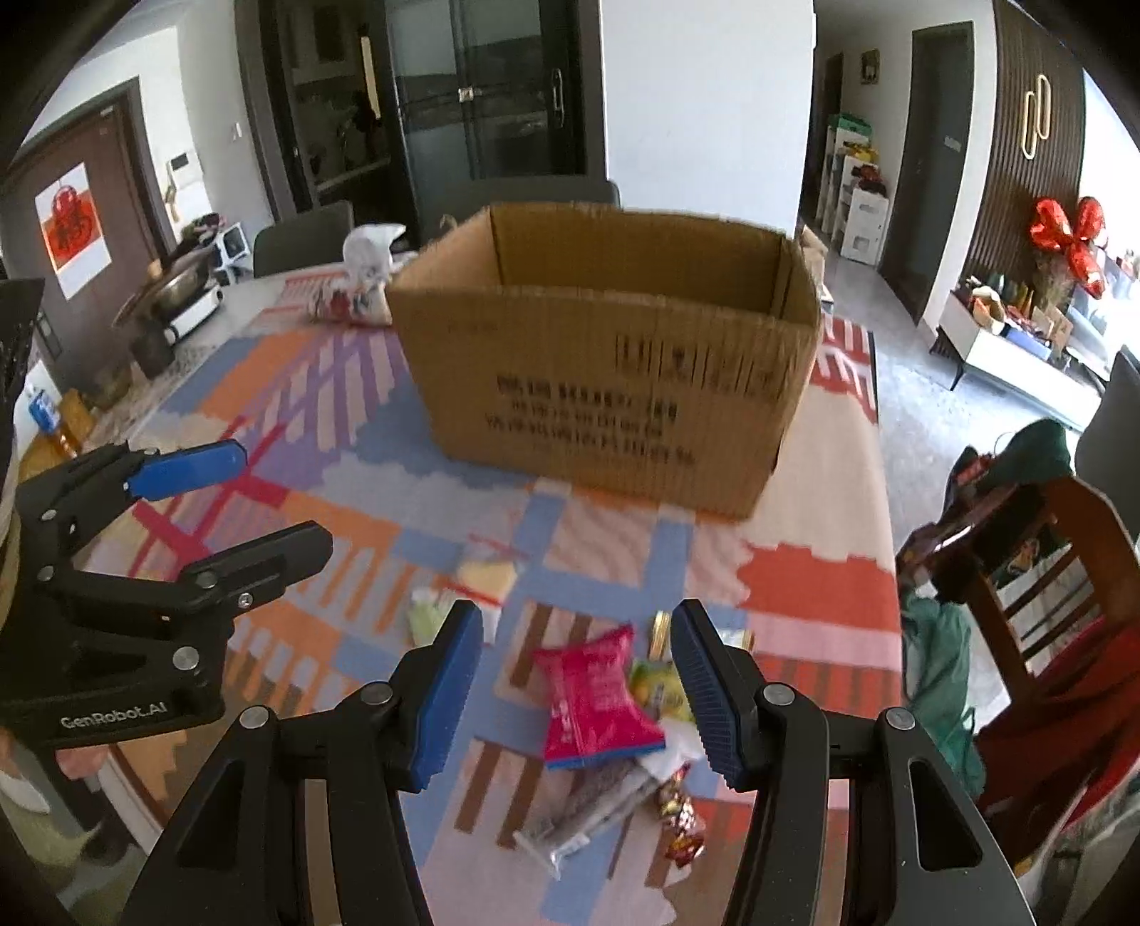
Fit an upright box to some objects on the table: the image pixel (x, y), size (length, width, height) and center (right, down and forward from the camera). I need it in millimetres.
red candy: [595, 718], [62, 54, 30], [11, 115, 190] mm

